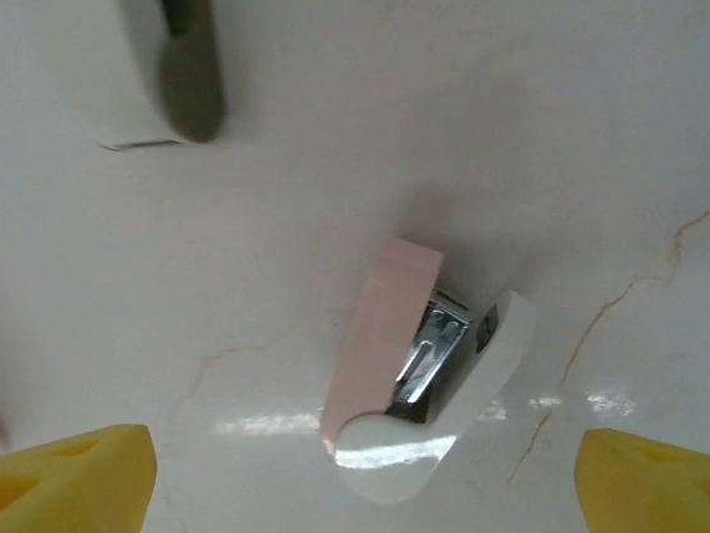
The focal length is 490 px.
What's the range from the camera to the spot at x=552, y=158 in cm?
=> 12.2
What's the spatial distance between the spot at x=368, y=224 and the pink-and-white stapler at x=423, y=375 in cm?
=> 4.4
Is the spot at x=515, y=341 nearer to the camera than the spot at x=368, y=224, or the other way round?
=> spot at x=515, y=341
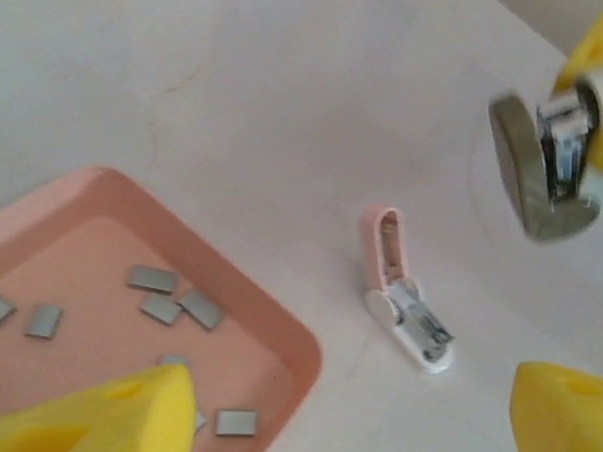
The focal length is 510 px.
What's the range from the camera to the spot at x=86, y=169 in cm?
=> 30.1
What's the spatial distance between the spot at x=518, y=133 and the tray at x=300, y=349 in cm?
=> 19.0
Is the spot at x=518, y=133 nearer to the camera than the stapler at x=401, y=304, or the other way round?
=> spot at x=518, y=133
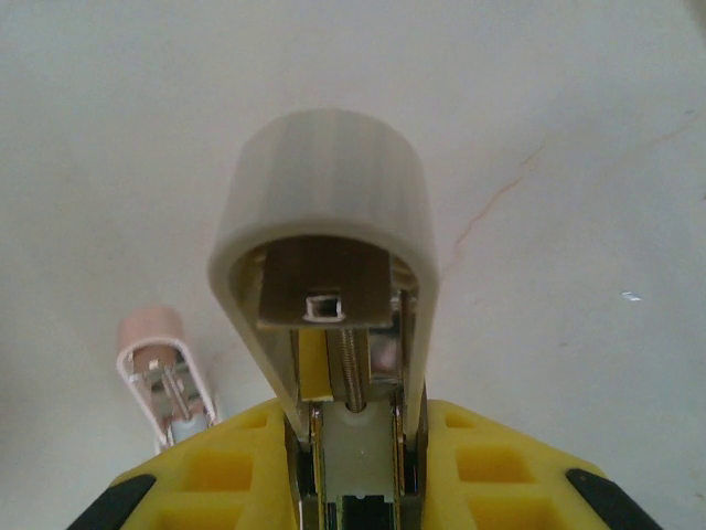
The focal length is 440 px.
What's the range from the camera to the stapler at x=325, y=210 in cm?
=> 4.9
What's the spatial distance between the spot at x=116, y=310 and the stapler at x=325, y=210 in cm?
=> 18.4
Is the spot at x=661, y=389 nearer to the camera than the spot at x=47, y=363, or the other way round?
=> spot at x=47, y=363
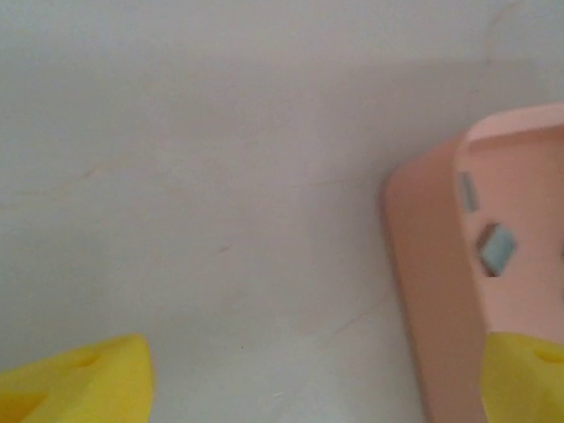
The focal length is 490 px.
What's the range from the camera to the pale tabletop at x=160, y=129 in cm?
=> 14.1
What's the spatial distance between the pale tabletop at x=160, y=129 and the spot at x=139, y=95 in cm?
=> 1.1
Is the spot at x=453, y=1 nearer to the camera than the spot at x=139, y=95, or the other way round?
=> spot at x=139, y=95
